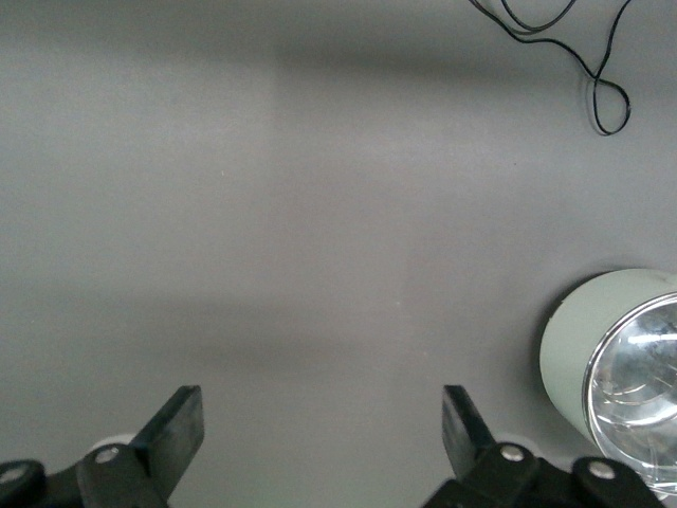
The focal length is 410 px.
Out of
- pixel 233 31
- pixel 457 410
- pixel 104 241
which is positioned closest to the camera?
pixel 457 410

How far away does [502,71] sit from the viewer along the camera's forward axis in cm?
53.8

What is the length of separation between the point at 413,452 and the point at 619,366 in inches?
12.37

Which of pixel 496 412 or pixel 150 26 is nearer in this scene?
pixel 150 26

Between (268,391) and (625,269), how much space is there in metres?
0.542

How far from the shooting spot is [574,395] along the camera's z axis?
19.02 inches

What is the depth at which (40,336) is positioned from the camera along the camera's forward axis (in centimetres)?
60.8

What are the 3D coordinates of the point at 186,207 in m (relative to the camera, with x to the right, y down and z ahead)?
(-0.218, -0.067, 0.575)

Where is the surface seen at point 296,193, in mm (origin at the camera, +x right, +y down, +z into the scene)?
(-62, -86, 568)

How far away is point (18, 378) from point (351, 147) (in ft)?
1.999

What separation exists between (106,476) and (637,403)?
2.150 feet

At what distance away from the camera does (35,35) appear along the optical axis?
549 millimetres

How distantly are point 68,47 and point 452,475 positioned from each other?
2.705ft

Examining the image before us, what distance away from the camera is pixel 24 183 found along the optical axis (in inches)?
22.72

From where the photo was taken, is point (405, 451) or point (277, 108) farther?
point (405, 451)

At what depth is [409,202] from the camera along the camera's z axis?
1.856ft

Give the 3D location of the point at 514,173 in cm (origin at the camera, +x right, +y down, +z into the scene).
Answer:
(23.6, -11.3, 55.6)

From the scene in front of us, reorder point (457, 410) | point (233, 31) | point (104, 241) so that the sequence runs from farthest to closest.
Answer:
point (104, 241) → point (233, 31) → point (457, 410)

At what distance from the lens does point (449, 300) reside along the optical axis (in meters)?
0.584

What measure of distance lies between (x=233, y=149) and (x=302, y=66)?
0.145 m

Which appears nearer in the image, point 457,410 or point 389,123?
point 457,410

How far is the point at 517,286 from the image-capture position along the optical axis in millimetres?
578

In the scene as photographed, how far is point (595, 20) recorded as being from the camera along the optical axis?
0.526 m
